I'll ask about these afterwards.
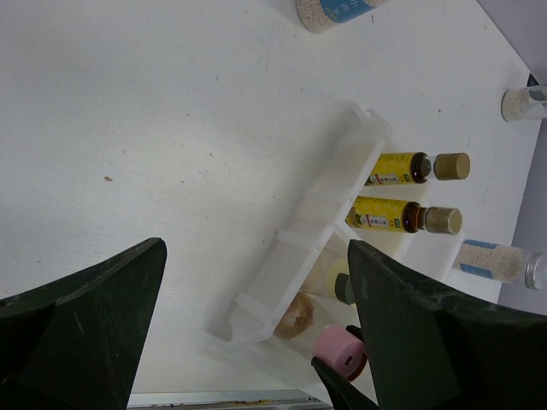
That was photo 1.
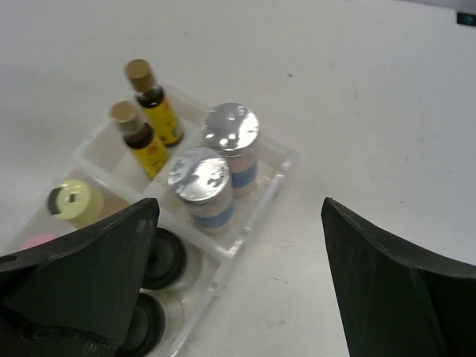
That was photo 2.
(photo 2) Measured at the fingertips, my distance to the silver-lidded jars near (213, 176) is 14.8 cm.
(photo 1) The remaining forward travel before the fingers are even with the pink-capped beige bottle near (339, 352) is 1.6 cm.
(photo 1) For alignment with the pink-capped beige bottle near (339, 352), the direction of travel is right.
